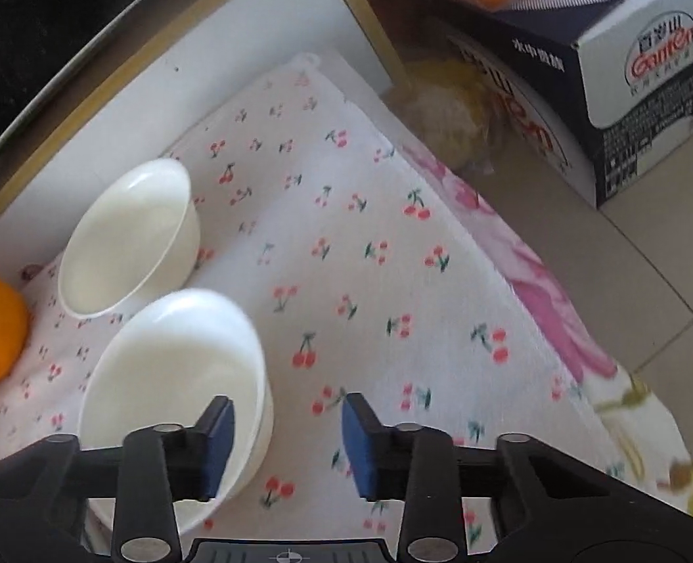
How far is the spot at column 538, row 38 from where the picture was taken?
Approximately 37.0 centimetres.

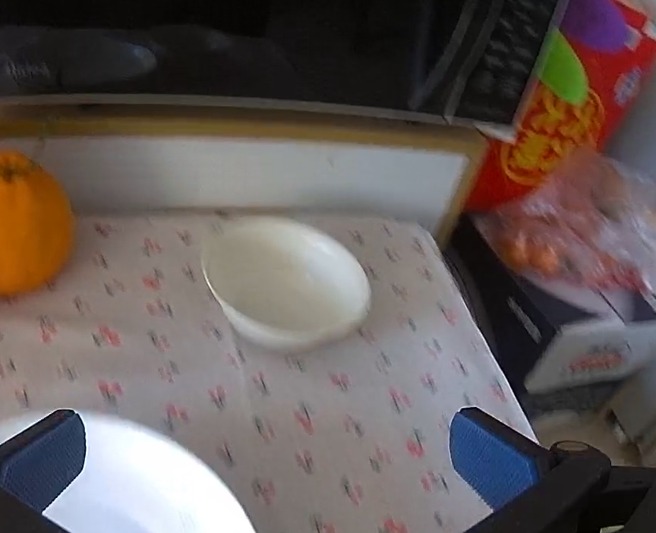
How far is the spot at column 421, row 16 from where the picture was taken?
Approximately 39.4 centimetres.

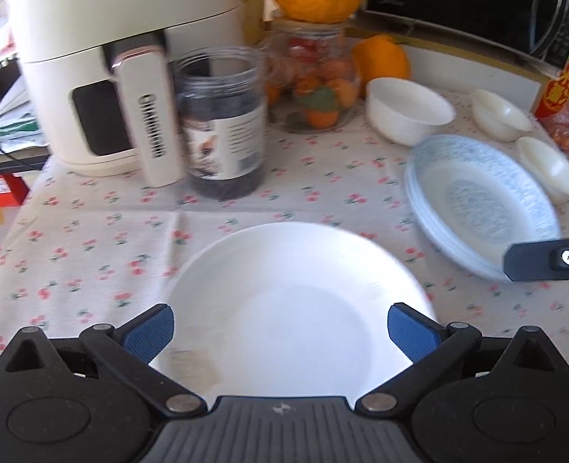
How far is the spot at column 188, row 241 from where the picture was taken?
Approximately 25.6 centimetres.

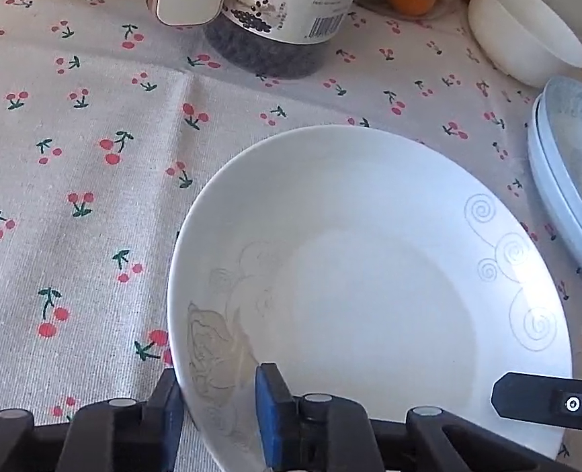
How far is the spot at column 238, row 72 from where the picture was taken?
Approximately 25.1 centimetres.

